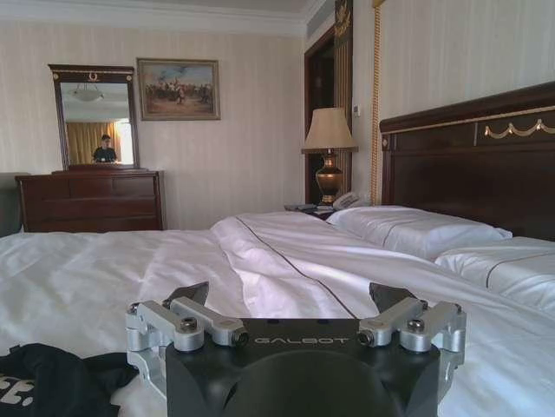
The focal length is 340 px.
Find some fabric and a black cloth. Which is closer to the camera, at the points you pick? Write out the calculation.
Fabric: at (421, 234), depth ≈ 130.0 cm
Black cloth: at (107, 154), depth ≈ 336.9 cm
Depths: 130.0 < 336.9
Closer: fabric
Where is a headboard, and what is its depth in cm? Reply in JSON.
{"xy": [474, 160], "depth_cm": 145.9}
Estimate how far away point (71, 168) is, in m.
3.298
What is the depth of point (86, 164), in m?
3.330
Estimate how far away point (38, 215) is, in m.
2.892
